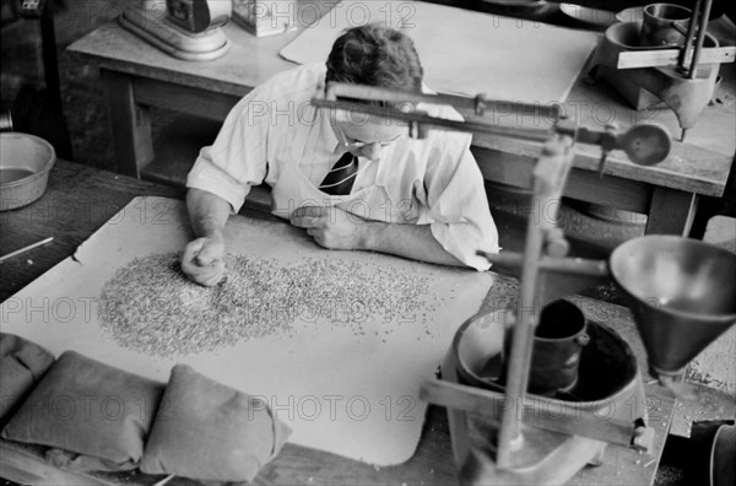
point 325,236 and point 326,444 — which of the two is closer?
point 326,444

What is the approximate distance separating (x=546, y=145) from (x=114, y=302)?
1183 millimetres

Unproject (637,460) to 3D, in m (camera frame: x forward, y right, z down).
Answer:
(1.63, 0.52, 0.42)

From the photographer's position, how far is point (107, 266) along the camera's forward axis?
215cm

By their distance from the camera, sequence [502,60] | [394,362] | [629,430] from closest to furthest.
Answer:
[629,430] < [394,362] < [502,60]

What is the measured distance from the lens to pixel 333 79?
7.06ft

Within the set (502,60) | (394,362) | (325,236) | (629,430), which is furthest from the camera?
(502,60)

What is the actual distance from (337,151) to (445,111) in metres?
0.33

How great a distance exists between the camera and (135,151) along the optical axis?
11.0ft

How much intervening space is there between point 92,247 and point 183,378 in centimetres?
73

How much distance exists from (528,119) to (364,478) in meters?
1.50

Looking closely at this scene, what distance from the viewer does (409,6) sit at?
3479 millimetres

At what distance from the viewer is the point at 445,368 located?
66.6 inches

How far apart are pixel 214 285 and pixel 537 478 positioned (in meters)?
0.94

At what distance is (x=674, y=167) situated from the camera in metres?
2.56

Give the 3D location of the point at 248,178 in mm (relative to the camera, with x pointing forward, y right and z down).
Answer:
(2439, -342, -184)

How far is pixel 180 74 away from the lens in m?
3.00

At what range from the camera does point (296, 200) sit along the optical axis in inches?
99.3

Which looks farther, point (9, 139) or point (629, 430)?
point (9, 139)

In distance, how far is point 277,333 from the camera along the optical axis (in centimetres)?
195

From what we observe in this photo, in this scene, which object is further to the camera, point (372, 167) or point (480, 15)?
point (480, 15)

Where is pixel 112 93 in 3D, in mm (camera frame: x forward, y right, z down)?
(3232, -970, -566)

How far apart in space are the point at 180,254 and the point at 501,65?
1446mm
